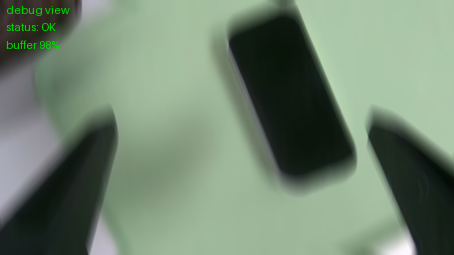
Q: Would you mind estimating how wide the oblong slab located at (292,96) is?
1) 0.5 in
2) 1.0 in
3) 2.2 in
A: 3
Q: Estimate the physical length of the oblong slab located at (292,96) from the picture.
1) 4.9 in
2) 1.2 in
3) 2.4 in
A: 1
